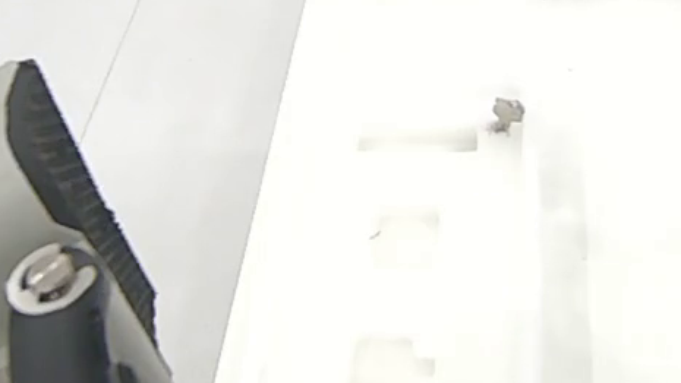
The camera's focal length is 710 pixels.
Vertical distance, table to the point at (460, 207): 0.027 metres.
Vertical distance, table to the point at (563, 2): 0.000 metres.
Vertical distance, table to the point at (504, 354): 0.031 metres.
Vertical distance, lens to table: 0.493 metres.
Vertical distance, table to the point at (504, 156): 0.028 metres.
